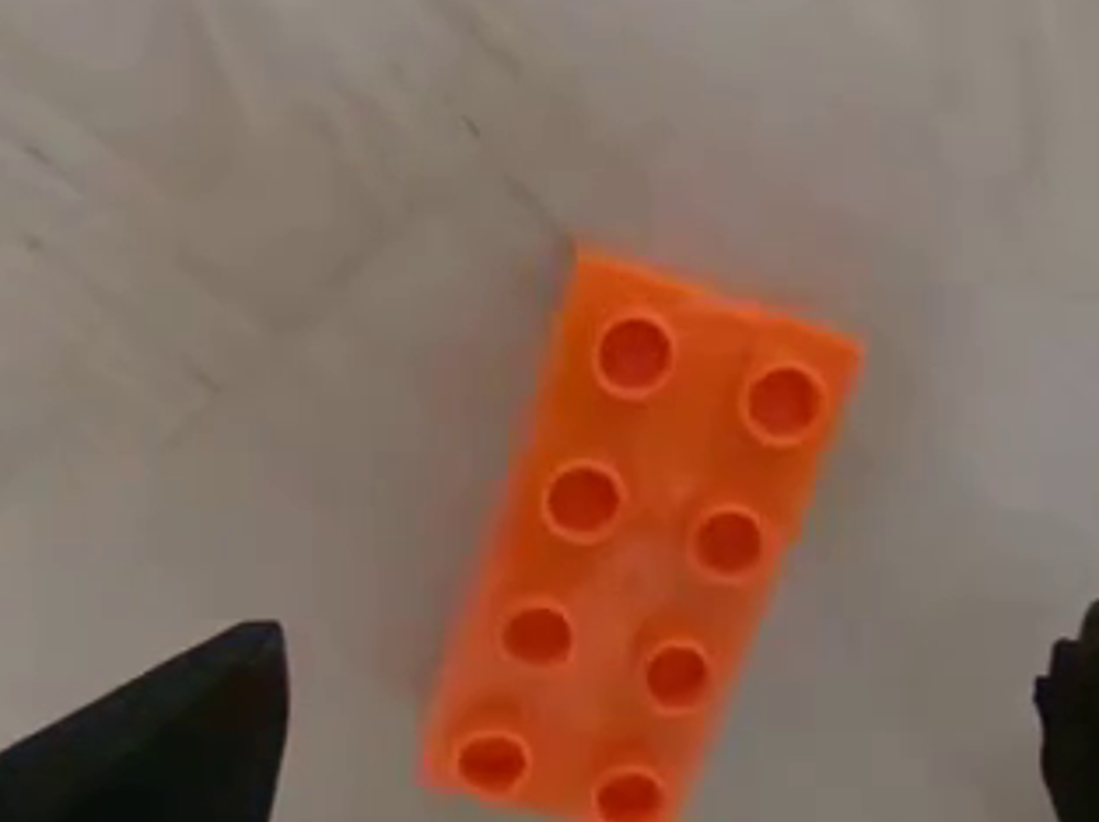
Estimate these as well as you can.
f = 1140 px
- the orange block located at (638, 592) est. width: 2.9 centimeters
- lens-to-orange block located at (638, 592) distance: 11.8 centimeters
- the orange block located at (638, 592) longest dimension: 5.9 centimeters
